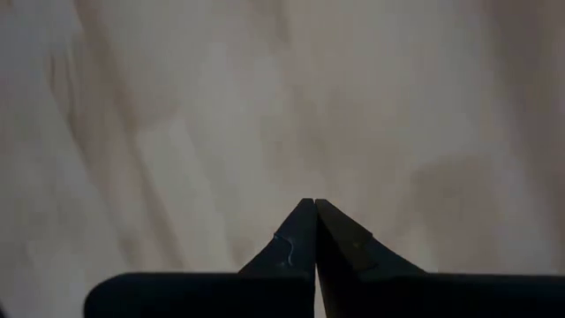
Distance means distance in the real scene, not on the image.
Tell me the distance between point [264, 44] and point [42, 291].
About 30.3 cm.
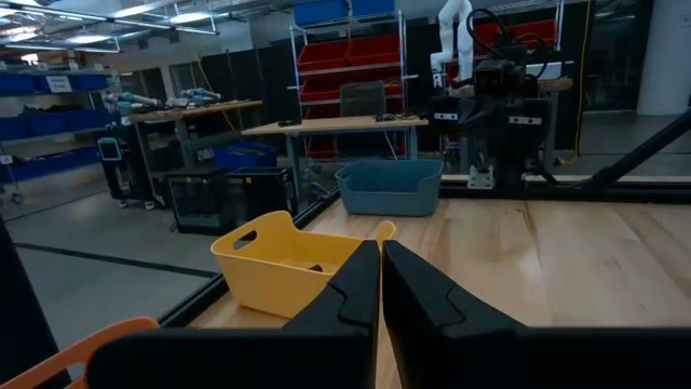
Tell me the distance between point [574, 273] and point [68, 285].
About 282.2 cm.
